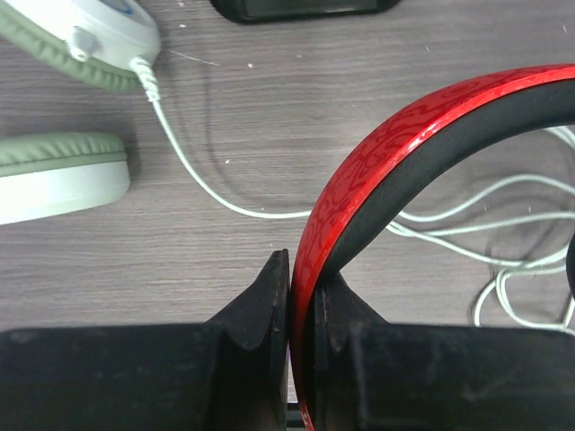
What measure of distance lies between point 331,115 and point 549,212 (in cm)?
18.5

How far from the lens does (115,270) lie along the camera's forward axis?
0.332 meters

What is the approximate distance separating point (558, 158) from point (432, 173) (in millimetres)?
250

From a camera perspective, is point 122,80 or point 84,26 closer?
point 84,26

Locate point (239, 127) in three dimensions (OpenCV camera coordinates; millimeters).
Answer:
(-36, -67, 298)

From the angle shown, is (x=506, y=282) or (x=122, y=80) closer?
(x=122, y=80)

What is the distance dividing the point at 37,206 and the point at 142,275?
12.0 cm

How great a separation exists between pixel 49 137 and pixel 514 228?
32.5 centimetres

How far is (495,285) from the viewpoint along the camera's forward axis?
30.4cm

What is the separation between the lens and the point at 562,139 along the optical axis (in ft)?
0.912

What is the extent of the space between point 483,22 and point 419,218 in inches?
5.77

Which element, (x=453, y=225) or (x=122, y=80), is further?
(x=453, y=225)

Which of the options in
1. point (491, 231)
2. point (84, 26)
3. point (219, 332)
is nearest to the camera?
point (219, 332)

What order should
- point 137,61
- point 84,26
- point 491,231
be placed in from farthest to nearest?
point 491,231 → point 137,61 → point 84,26

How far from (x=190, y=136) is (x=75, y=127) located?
90 mm

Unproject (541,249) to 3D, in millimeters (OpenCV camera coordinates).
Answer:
(203, 27, 297)

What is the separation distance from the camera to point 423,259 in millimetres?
308

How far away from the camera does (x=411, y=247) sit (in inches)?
12.08

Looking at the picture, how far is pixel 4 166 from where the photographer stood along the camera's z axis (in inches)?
8.52

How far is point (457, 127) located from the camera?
0.309 ft

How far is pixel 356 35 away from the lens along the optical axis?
10.91 inches

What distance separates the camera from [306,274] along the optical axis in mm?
104

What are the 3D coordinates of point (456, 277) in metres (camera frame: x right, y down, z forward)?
(0.139, 0.051, 0.309)
